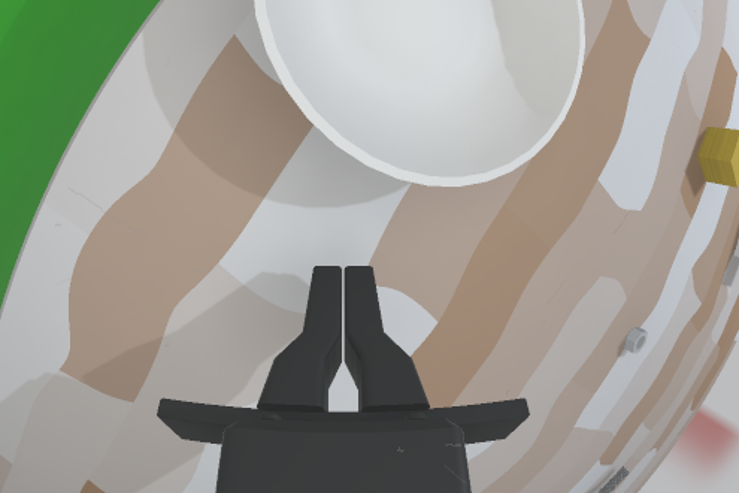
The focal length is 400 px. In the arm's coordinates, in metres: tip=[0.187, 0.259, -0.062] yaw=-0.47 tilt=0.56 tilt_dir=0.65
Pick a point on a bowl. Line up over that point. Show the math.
Bowl: at (420, 11)
Where the gripper would land: (334, 274)
Offset right in the image ≈ 0.032 m
Offset up in the image ≈ 0.097 m
Image right, in the arm's axes = (cos(yaw), sin(yaw)) = (cos(-0.47), sin(-0.47)) = (0.892, -0.453)
Image up, in the arm's axes = (-sin(yaw), cos(yaw)) = (0.453, 0.892)
Move = offset right × image right + offset up × image up = 0.032 × (0.892, -0.453) + 0.097 × (0.453, 0.892) = (0.072, 0.072) m
Goal = tip + move = (0.187, 0.259) + (0.072, 0.072) = (0.259, 0.331) m
Distance to move = √(0.072² + 0.072²) = 0.102 m
Lined up to begin with (within 0.02 m)? 0.102 ≥ 0.02, so no
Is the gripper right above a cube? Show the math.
Cube: at (723, 156)
Where the gripper would land: (334, 274)
Offset right in the image ≈ 0.267 m
Offset up in the image ≈ 0.049 m
Image right, in the arm's axes = (cos(yaw), sin(yaw)) = (cos(-0.47), sin(-0.47)) = (0.892, -0.453)
Image up, in the arm's axes = (-sin(yaw), cos(yaw)) = (0.453, 0.892)
Move = offset right × image right + offset up × image up = 0.267 × (0.892, -0.453) + 0.049 × (0.453, 0.892) = (0.260, -0.077) m
Goal = tip + move = (0.187, 0.259) + (0.260, -0.077) = (0.447, 0.182) m
Distance to move = √(0.260² + (-0.077)²) = 0.271 m
Lined up (within 0.02 m)? 0.271 ≥ 0.02, so no
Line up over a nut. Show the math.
Nut: at (636, 339)
Where the gripper would land: (334, 274)
Offset right in the image ≈ 0.204 m
Offset up in the image ≈ -0.076 m
Image right, in the arm's axes = (cos(yaw), sin(yaw)) = (cos(-0.47), sin(-0.47)) = (0.892, -0.453)
Image up, in the arm's axes = (-sin(yaw), cos(yaw)) = (0.453, 0.892)
Move = offset right × image right + offset up × image up = 0.204 × (0.892, -0.453) + (-0.076) × (0.453, 0.892) = (0.148, -0.160) m
Goal = tip + move = (0.187, 0.259) + (0.148, -0.160) = (0.335, 0.099) m
Distance to move = √(0.148² + (-0.160)²) = 0.218 m
Lined up to begin with (within 0.02 m)? 0.218 ≥ 0.02, so no
